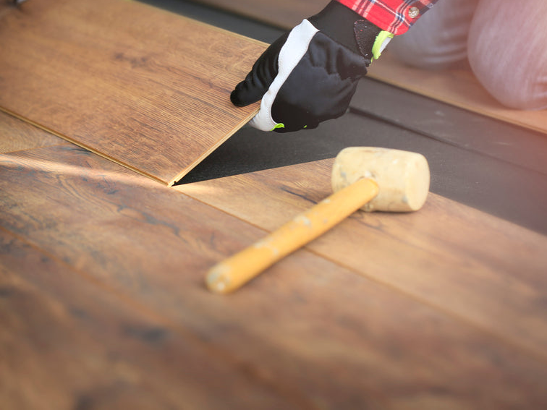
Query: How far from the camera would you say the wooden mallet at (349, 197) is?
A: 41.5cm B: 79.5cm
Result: B
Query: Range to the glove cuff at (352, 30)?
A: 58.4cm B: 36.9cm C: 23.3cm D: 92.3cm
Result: D
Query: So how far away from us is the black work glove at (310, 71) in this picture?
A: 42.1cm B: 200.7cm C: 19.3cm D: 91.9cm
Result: D
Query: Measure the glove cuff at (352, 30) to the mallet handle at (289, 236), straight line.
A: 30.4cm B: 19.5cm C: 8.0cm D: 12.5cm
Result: A
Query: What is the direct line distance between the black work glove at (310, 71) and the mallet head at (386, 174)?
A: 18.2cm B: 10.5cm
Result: A
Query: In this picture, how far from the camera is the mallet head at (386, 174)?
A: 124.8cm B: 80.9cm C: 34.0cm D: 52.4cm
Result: B
